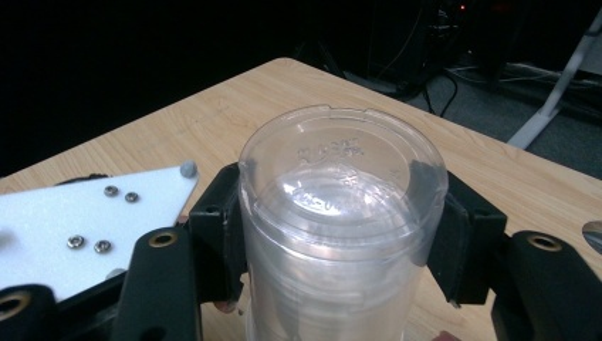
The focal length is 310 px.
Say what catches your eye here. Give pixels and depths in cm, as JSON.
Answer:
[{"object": "top cup", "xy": [341, 213], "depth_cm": 7.2}]

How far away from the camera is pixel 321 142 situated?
0.09 metres

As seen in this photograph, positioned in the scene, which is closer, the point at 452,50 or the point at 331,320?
the point at 331,320

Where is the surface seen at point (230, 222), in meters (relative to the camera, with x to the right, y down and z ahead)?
(-0.017, 0.012, 0.074)

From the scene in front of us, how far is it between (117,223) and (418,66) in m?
1.59

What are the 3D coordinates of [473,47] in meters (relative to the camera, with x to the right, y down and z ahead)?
(1.002, -0.710, 1.776)

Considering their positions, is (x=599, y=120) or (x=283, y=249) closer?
(x=283, y=249)

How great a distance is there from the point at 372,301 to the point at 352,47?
4.891ft

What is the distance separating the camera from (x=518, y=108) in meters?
1.50

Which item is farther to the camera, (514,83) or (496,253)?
(514,83)

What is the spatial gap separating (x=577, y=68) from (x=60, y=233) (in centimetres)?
169.8

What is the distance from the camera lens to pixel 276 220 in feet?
0.23

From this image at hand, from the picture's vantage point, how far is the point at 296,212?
7.3cm

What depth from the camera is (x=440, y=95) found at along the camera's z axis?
1619 mm

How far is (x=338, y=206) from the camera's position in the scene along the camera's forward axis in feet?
0.24

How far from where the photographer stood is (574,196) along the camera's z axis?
0.32 meters

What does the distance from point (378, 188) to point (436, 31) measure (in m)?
1.76

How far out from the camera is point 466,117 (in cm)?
147.2
